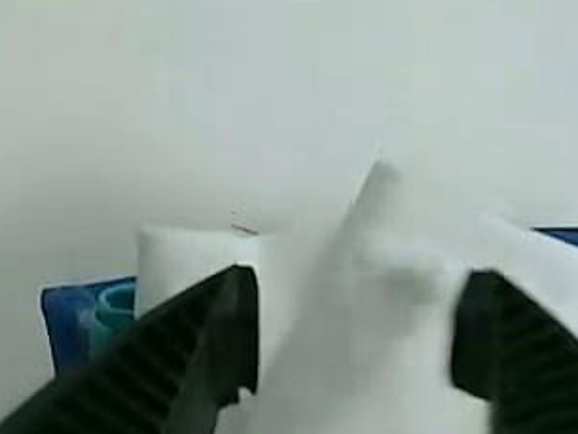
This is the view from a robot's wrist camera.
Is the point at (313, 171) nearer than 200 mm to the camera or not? No.
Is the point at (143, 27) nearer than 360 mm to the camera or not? Yes.
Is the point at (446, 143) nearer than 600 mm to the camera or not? Yes.
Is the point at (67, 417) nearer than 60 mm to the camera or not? No.
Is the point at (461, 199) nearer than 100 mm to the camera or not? No.
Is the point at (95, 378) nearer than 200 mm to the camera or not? Yes.
